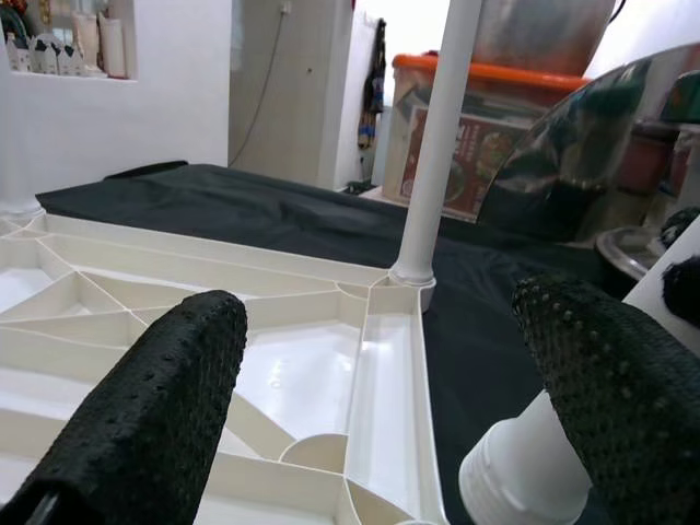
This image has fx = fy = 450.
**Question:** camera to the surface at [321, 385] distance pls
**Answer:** Around 30.7 cm

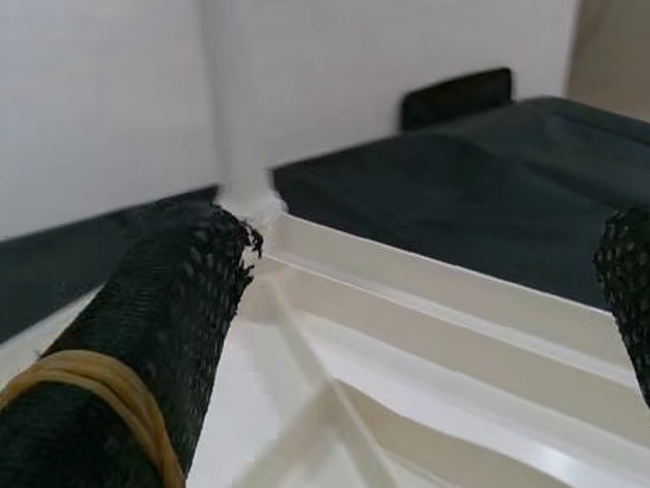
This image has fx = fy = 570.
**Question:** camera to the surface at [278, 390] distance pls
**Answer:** Around 30.2 cm

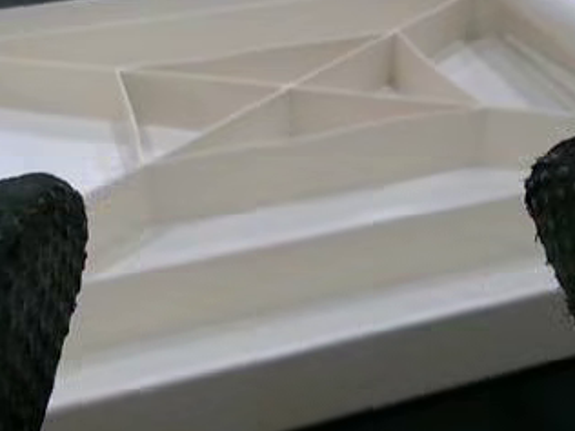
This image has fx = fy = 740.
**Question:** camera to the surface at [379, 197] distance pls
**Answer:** Around 28.9 cm

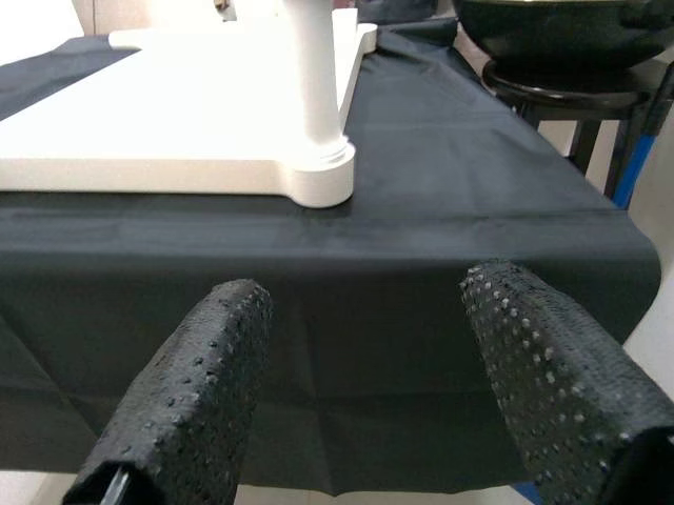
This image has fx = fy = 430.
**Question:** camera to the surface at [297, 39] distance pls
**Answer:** Around 27.1 cm

